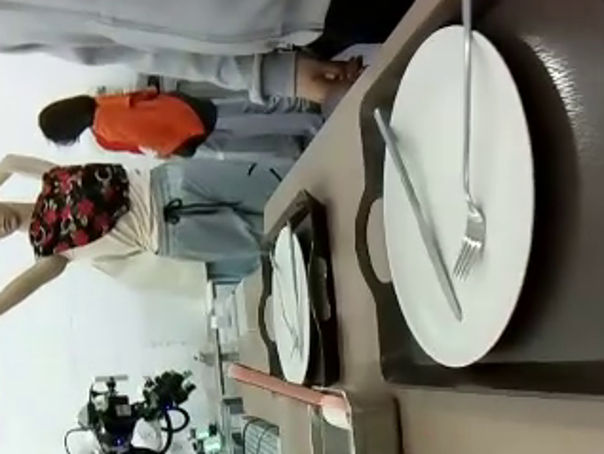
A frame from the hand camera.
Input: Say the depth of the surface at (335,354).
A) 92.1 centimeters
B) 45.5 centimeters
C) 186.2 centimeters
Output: A
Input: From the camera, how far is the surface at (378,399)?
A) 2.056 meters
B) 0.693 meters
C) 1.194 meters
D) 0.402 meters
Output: B
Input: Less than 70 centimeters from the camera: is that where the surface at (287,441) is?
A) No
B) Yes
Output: A
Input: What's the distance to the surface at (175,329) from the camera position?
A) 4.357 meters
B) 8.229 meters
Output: A
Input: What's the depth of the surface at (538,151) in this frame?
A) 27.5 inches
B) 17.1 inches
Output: B
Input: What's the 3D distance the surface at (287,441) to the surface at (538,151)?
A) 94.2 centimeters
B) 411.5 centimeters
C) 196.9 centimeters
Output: A
